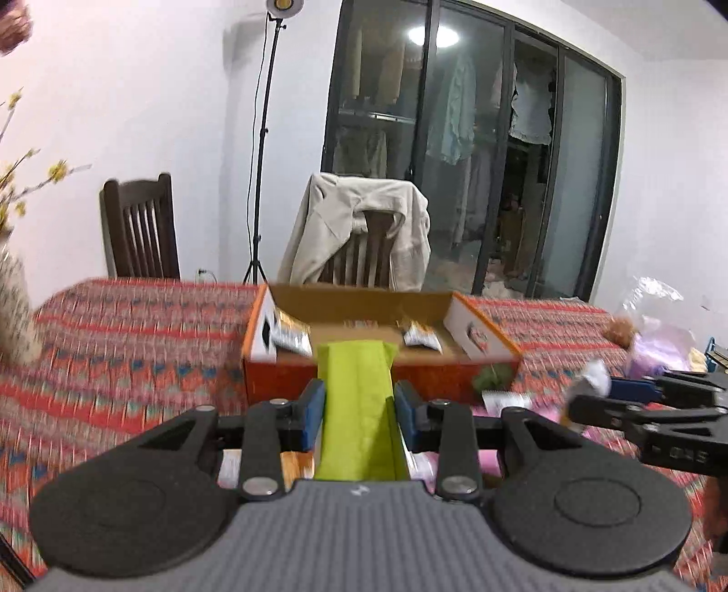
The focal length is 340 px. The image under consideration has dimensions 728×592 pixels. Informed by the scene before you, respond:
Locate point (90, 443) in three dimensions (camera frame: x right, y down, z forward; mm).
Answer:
(-272, 140, 238)

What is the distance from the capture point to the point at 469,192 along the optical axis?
2492 mm

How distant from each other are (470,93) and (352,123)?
1.029 meters

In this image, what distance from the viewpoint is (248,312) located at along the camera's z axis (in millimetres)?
565

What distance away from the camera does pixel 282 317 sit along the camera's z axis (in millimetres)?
493

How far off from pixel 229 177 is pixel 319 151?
0.535 meters

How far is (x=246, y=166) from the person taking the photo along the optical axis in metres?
1.727

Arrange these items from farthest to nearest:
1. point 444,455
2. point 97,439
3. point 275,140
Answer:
point 275,140 > point 97,439 > point 444,455

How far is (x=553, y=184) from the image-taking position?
2079mm

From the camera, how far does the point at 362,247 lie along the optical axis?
136.6cm

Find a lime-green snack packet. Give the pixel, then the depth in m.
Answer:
[360,410], 0.132 m

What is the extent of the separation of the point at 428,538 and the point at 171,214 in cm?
123.3

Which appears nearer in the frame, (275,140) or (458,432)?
(458,432)

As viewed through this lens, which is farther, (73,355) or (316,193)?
(316,193)

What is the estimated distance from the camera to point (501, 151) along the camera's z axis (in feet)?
6.417

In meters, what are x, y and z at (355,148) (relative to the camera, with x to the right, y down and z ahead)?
(-0.038, -1.007, 2.045)

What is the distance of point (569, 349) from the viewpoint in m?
0.557

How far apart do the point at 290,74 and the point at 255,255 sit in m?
1.048
